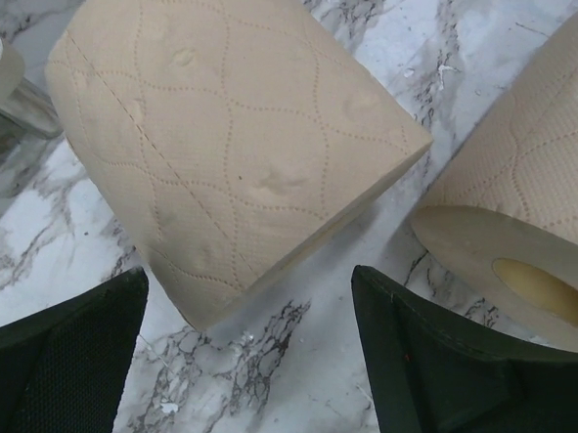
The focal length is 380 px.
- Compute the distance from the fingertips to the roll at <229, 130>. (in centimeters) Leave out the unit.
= 6
